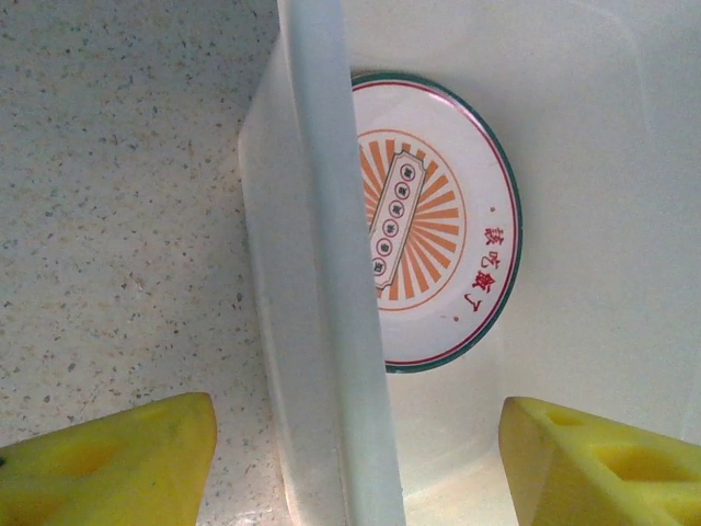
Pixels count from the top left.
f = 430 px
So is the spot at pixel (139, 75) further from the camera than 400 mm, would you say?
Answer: Nope.
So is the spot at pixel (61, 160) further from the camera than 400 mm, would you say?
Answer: Nope.
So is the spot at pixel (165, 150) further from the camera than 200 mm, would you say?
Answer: Yep.
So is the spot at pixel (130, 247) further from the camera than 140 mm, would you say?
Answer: Yep.
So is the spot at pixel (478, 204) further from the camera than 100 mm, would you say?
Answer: Yep.
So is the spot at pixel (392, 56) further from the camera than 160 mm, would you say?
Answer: Yep.
